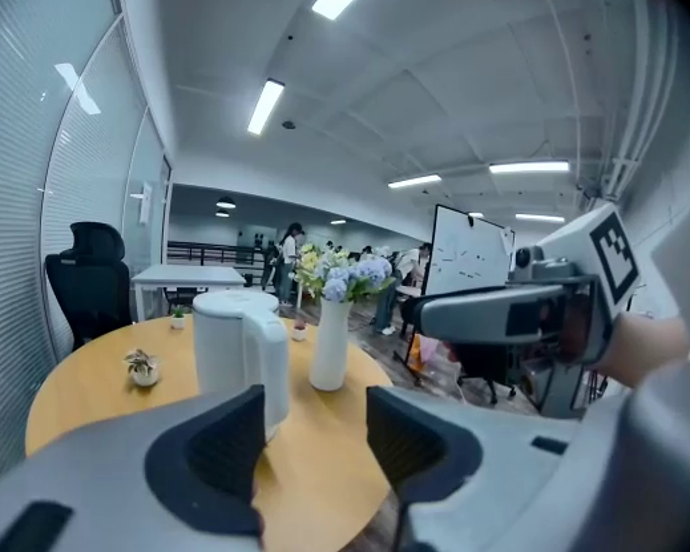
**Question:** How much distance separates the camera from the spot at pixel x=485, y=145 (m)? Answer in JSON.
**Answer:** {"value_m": 3.081}

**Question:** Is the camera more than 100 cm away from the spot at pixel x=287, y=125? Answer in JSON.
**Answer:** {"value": true}

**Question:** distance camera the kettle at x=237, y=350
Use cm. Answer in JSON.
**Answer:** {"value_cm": 22.4}

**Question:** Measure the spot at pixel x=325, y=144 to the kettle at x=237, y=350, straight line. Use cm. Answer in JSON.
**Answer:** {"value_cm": 485.0}

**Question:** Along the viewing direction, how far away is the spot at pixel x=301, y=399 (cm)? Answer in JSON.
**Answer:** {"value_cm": 40.8}

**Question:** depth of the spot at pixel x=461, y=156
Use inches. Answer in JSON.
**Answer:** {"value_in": 144.9}

